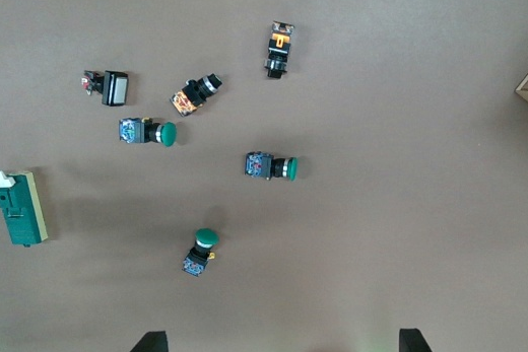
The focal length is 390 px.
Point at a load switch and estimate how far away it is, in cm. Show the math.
Position in the image: (18, 208)
Opposite edges: (9, 174), (26, 246)
Size in the image = √((26 - 9)² + (246 - 174)²) = 74 px
True size ≈ 12.6 cm
Depth = focal length · true size / size in the image = 390 · 12.6 / 74 = 66.4 cm
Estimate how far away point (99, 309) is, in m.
0.729
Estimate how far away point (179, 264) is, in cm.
69.5
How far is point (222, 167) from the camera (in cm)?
64.0
